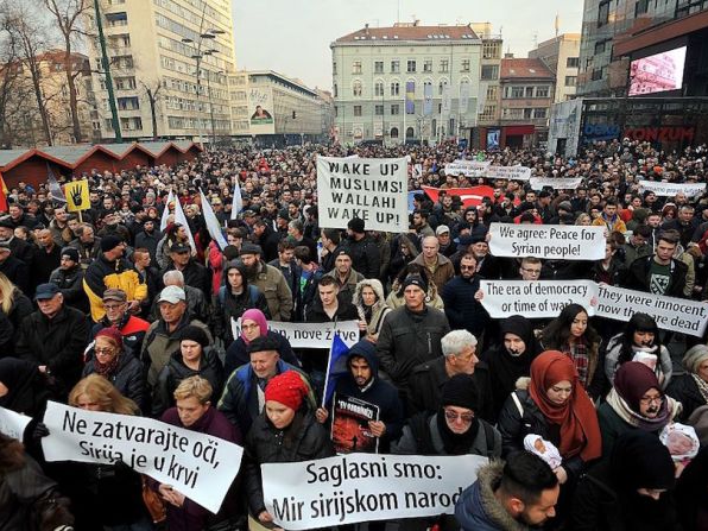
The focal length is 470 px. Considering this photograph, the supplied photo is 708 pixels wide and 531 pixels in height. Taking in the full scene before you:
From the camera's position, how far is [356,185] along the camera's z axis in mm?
6394

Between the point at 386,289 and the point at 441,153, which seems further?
the point at 441,153

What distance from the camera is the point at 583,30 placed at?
5425 centimetres

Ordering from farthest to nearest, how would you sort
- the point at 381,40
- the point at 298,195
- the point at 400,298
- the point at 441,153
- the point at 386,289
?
the point at 381,40 → the point at 441,153 → the point at 298,195 → the point at 386,289 → the point at 400,298

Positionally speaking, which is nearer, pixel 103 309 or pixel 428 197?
pixel 103 309

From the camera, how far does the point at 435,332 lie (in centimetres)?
407

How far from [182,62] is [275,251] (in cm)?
7732

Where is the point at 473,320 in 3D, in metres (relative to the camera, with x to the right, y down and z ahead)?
(1.31, 0.60, 5.22)

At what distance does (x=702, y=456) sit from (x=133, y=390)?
11.7ft

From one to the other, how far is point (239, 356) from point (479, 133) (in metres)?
44.1

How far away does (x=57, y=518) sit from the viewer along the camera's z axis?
2322 millimetres

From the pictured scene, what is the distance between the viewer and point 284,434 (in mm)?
2787

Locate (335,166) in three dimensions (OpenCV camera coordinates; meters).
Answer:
(-0.26, -1.36, 6.50)

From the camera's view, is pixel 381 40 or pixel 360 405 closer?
pixel 360 405

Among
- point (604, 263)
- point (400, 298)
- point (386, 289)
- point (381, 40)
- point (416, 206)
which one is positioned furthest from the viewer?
point (381, 40)

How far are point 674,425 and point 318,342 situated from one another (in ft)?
9.55

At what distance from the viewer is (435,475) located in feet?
8.94

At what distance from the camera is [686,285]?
5.56 m

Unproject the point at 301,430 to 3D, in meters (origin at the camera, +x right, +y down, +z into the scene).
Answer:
(-0.31, 0.98, 2.78)

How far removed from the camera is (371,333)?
4502 mm

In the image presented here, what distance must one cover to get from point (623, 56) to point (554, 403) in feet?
151

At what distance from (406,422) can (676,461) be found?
154 cm

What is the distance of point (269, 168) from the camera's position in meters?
27.6
